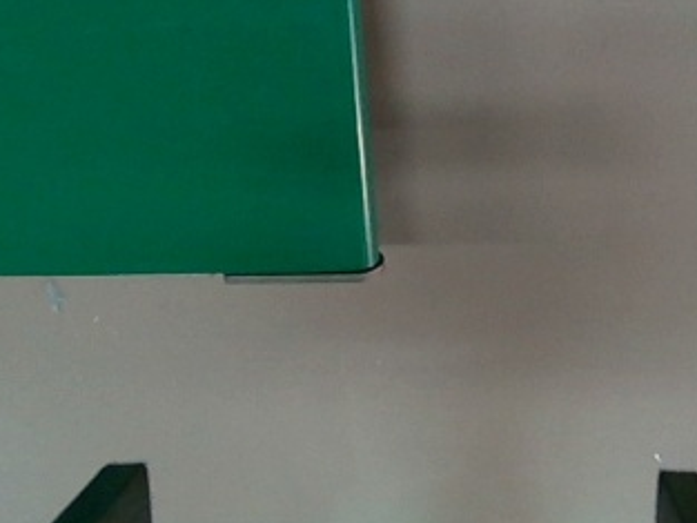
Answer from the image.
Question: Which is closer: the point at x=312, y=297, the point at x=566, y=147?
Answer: the point at x=566, y=147

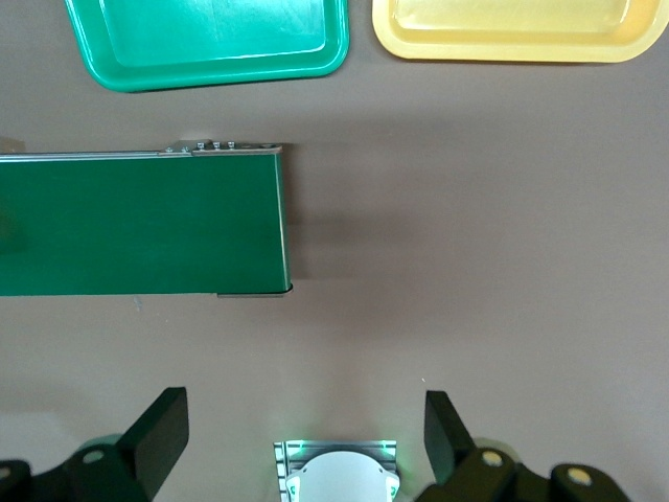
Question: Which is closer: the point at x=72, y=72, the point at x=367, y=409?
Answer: the point at x=72, y=72

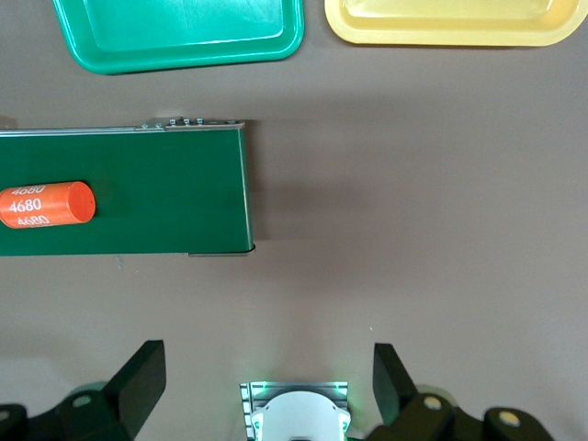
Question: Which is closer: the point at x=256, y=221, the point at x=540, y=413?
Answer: the point at x=256, y=221

